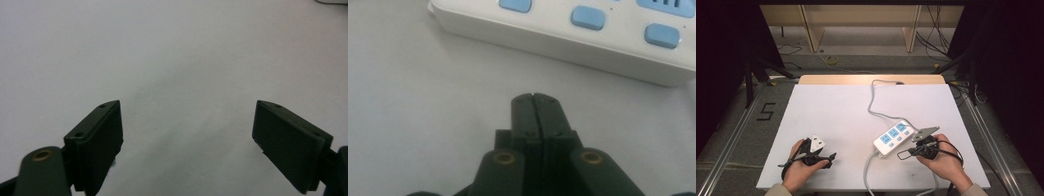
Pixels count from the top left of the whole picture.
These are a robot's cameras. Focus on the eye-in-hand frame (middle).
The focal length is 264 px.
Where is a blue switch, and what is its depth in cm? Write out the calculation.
Pixel: (587, 17)
Edges: (571, 13), (603, 21)
Size in pixels = √((603 - 571)² + (21 - 13)²) = 33 px
Real size ≈ 1.8 cm
Depth = focal length · real size / size in pixels = 264 · 1.8 / 33 = 14.4 cm
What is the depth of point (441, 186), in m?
0.15
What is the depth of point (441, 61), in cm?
17.0
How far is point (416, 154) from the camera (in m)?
0.15
